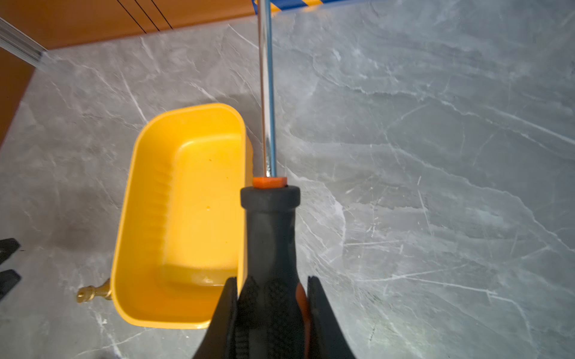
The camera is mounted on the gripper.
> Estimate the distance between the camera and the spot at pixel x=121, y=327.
11.2 inches, roughly.
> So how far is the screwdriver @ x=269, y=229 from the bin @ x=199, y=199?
My estimate is 10.4 inches.
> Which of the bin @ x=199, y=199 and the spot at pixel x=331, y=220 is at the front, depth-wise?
The spot at pixel x=331, y=220 is the nearer one.
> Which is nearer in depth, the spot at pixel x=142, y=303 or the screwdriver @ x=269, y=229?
the screwdriver @ x=269, y=229
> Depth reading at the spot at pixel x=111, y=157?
Close to 14.8 inches.
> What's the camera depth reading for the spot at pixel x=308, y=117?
12.2 inches from the camera.
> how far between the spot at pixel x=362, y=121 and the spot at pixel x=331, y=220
The distance is about 5.5 inches.
